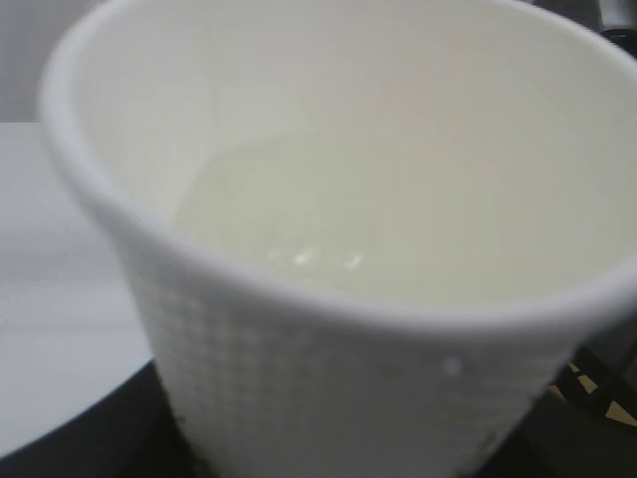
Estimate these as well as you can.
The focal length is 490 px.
Which sits further from the lens, the point at (34, 341) or the point at (26, 54)?
Answer: The point at (26, 54)
dist the point at (56, 311) to the point at (34, 341)?
Answer: ~3.1 cm
Depth check: is the point at (58, 370) in front of the point at (20, 254) from the camera's point of view? (yes/no)
Answer: Yes
Camera-to-point at (96, 316) range?
Answer: ~36.8 cm
For the log: distance between the point at (20, 254) and the point at (96, 316)?
Answer: ~9.9 cm
The point at (56, 311) or the point at (15, 32), farther from camera?
Answer: The point at (15, 32)
